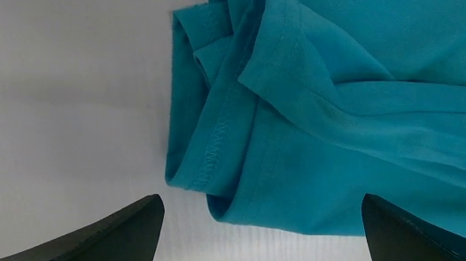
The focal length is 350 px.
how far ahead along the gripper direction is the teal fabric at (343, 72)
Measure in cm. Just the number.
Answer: 6.3
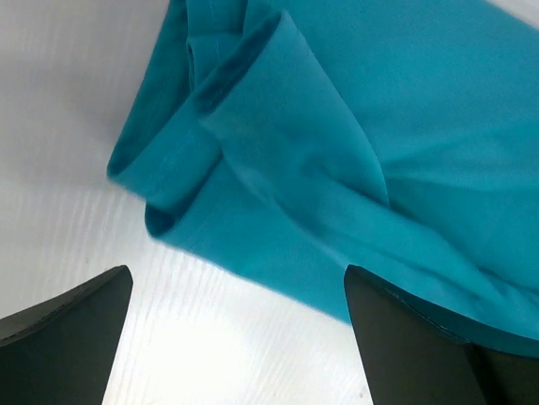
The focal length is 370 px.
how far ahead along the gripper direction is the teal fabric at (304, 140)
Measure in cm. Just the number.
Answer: 4.2
